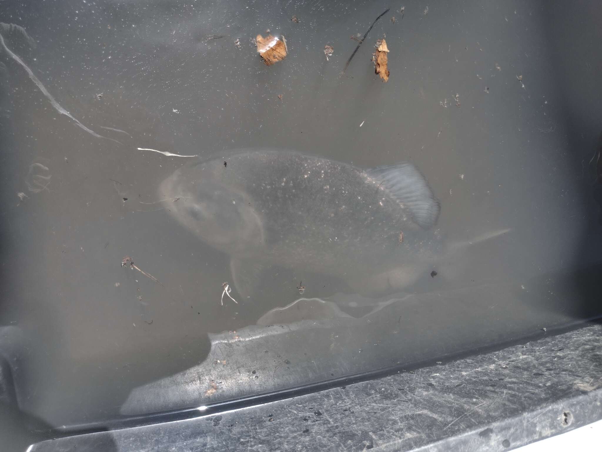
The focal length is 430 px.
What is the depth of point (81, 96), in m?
0.393
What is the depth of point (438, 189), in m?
0.446
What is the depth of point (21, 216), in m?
0.398
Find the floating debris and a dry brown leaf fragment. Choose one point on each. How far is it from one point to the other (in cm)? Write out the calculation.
Floating debris: pixel (363, 40), depth ≈ 41.3 cm
Dry brown leaf fragment: pixel (381, 59), depth ≈ 41.4 cm
Gap across the image ≈ 2.6 cm
Depth gap = 41.4 − 41.3 = 0.1 cm
Straight-line distance = √(gap across the image² + depth gap²) = √(2.6² + 0.1²) = 2.6 cm
